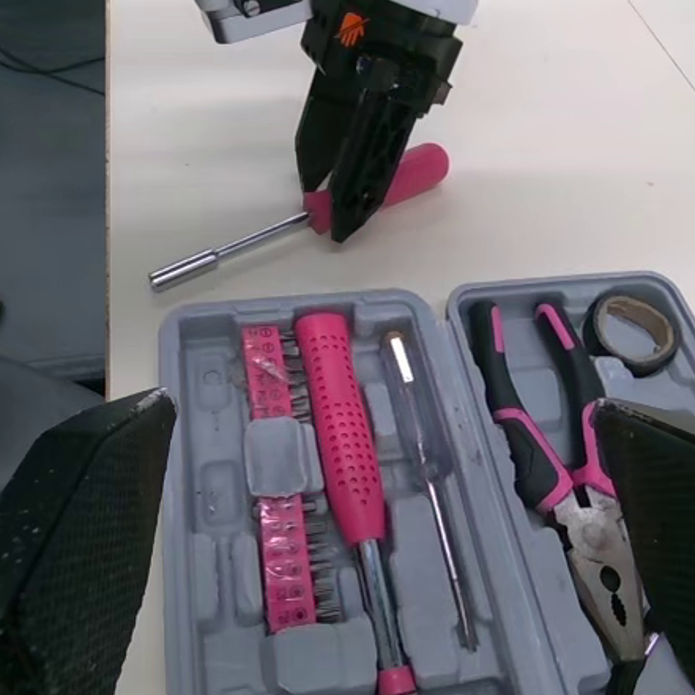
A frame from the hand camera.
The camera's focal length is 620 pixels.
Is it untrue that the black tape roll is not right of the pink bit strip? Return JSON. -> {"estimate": "yes"}
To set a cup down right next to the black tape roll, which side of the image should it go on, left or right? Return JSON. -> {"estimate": "right"}
